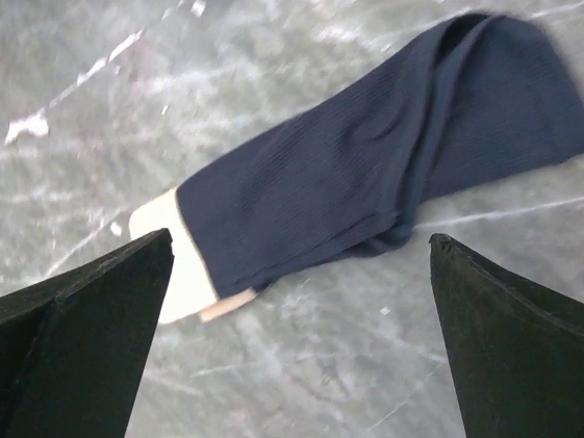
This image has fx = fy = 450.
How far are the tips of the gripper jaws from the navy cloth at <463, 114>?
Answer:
I'd put it at 121 millimeters.
